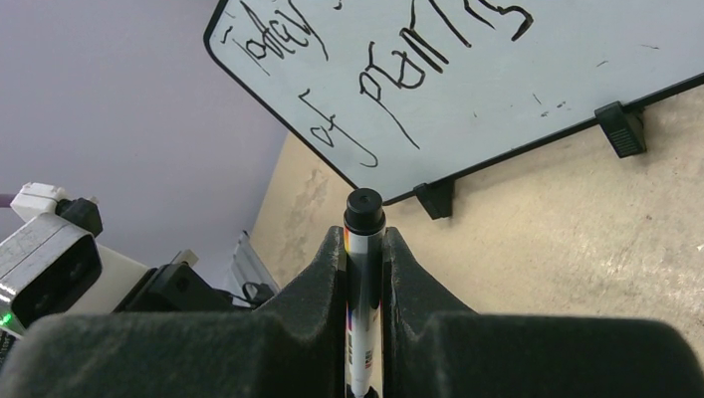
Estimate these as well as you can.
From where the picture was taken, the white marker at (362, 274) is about 11.7 cm away.
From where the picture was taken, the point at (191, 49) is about 71.4 cm away.
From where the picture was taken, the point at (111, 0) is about 65.5 cm away.
